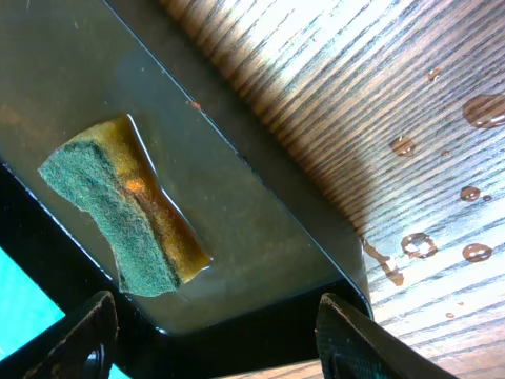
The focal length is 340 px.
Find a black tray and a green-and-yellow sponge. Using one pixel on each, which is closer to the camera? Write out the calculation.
Black tray: pixel (291, 195), depth: about 12.7 cm
Green-and-yellow sponge: pixel (128, 200), depth: about 16.6 cm
Comparison: 12.7 < 16.6
Closer: black tray
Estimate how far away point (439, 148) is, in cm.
12.2
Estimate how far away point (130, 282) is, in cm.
19.1
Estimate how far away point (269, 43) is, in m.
0.130
